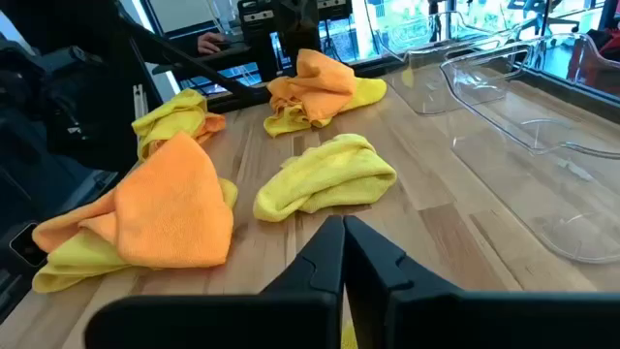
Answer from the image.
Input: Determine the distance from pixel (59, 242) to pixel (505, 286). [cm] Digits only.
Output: 46.5
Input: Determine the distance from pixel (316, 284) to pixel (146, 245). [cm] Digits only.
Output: 31.8
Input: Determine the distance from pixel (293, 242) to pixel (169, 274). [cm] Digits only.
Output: 13.7
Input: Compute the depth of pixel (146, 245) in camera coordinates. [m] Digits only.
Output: 0.322
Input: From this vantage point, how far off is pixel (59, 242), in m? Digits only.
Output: 0.365
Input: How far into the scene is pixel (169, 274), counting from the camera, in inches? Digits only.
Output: 13.2
